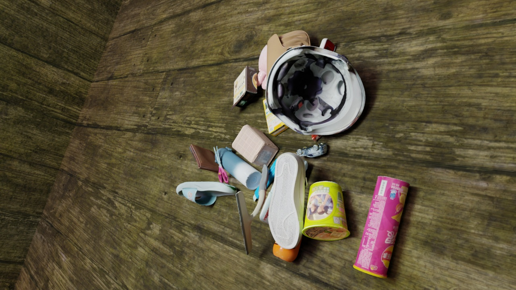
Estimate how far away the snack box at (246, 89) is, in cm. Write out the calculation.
Opposite edges: (246, 66), (242, 106)
Real span across the view ≈ 14.5 cm
Span in the image = √((246 - 242)² + (106 - 66)²) = 40 px
Focal length ≈ 370 px
Distance from the camera = focal length · real span / span in the image = 370 · 14.5 / 40 = 134.1 cm
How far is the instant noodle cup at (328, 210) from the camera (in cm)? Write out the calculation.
Opposite edges: (325, 180), (325, 240)
Real span across the view ≈ 14.7 cm
Span in the image = 240 - 180 = 60 px
Distance from the camera = focal length · real span / span in the image = 370 · 14.7 / 60 = 90.7 cm
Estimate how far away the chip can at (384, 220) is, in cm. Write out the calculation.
Opposite edges: (393, 178), (369, 274)
Real span across the view ≈ 21.9 cm
Span in the image = √((393 - 369)² + (274 - 178)²) = 99 px
Distance from the camera = focal length · real span / span in the image = 370 · 21.9 / 99 = 81.8 cm
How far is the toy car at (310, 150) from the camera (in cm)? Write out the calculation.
Opposite edges: (296, 154), (327, 146)
Real span across the view ≈ 8.9 cm
Span in the image = √((327 - 296)² + (154 - 146)²) = 32 px
Distance from the camera = focal length · real span / span in the image = 370 · 8.9 / 32 = 102.9 cm
